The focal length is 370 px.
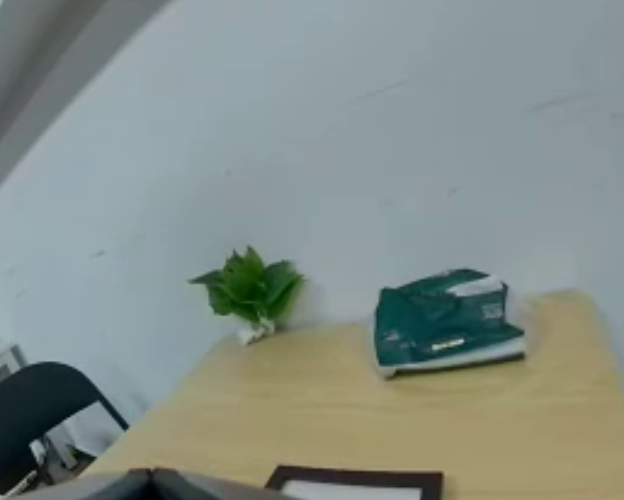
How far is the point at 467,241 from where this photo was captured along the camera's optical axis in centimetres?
53.1

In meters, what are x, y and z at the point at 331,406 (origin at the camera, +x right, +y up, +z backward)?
(0.031, -0.183, -0.433)

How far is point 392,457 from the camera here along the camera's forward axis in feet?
1.100

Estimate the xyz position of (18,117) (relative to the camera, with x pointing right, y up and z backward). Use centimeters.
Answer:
(-75.6, 40.1, -75.9)

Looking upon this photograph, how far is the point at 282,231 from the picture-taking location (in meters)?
0.625

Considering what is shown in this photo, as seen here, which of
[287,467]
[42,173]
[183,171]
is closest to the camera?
[287,467]

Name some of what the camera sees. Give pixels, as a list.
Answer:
- tabletop [583, 452]

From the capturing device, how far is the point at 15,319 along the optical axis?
4.081 feet

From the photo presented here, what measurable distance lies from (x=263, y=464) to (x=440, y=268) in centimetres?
36.0

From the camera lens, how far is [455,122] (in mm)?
486

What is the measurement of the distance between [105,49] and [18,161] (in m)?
0.523

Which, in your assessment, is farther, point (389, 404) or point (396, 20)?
point (396, 20)

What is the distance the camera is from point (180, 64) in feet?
1.877

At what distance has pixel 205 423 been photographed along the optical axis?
46.0 cm

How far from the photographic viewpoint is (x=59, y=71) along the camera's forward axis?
656 mm

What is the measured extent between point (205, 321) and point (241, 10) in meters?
0.595

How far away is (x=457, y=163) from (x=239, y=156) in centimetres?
32.3

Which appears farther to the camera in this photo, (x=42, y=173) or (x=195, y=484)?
(x=42, y=173)
